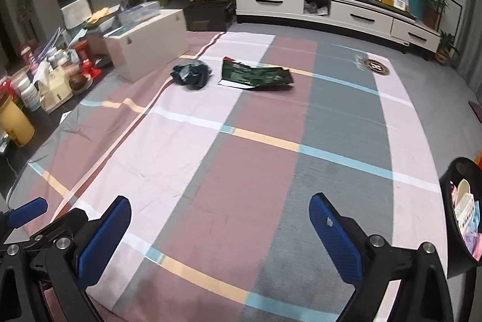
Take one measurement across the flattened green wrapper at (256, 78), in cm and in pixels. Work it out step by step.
Actual size ≈ 4.5 cm
Edge pixels: (255, 89), (259, 65)
Apparent size = √((259 − 255)² + (89 − 65)²) = 24 px
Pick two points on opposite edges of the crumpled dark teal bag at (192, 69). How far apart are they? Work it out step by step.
Actual size ≈ 5.5 cm
Edge pixels: (186, 86), (196, 59)
Apparent size = √((196 − 186)² + (86 − 59)²) = 29 px
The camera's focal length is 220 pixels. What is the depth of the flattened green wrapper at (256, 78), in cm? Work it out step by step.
Depth = focal length × actual size / apparent size = 220 × 4.5 / 24 = 41.2 cm
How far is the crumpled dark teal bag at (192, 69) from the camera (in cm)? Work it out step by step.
Depth = focal length × actual size / apparent size = 220 × 5.5 / 29 = 41.7 cm
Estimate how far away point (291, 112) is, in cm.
34.3
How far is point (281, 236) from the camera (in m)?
0.215
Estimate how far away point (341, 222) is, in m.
0.078
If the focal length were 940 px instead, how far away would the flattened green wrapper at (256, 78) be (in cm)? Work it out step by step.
Depth = focal length × actual size / apparent size = 940 × 4.5 / 24 = 176.2 cm
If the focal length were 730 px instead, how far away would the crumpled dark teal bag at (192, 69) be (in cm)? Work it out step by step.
Depth = focal length × actual size / apparent size = 730 × 5.5 / 29 = 138.4 cm
